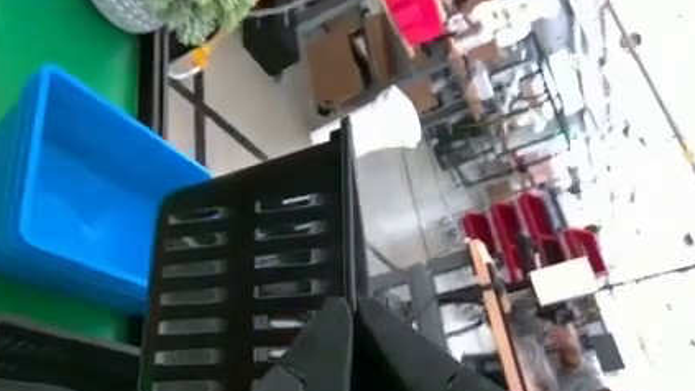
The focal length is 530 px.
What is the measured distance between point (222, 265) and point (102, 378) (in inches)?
8.51

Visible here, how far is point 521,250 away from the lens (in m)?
2.760

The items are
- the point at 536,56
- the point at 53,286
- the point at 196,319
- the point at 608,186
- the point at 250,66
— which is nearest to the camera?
the point at 196,319

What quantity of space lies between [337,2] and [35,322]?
121.40 inches

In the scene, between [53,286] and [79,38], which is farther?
[79,38]

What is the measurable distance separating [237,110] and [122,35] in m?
2.036

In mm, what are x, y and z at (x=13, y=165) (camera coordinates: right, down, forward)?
(-169, -16, 256)

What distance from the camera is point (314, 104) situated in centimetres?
357.1

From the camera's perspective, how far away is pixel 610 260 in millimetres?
4632

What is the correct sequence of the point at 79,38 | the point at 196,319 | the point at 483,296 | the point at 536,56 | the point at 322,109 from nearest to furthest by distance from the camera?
the point at 196,319, the point at 79,38, the point at 483,296, the point at 322,109, the point at 536,56

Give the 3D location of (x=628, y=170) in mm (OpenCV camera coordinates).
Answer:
(2233, -193, 4523)

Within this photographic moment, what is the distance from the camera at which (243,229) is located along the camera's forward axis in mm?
142

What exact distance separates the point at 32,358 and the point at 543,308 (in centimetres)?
239.4

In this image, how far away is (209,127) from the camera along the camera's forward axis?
7.166 feet

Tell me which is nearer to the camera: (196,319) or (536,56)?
(196,319)

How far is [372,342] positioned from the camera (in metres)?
0.084

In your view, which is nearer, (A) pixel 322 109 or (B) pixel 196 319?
(B) pixel 196 319

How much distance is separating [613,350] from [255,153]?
330.2cm

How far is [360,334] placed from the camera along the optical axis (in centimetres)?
8.8

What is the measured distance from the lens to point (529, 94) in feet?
16.816

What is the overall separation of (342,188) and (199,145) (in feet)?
6.577

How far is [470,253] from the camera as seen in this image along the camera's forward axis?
2542 mm

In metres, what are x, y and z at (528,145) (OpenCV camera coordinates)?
(1.619, -0.443, 5.058)
